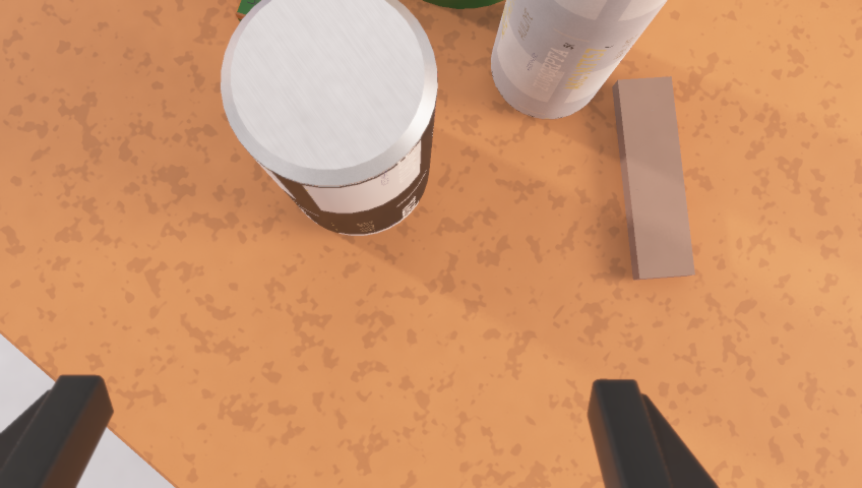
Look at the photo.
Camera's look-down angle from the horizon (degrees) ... 83 degrees
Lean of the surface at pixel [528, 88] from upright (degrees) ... 0 degrees
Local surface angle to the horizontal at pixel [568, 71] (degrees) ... 90 degrees
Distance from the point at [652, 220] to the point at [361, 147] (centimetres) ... 17 centimeters
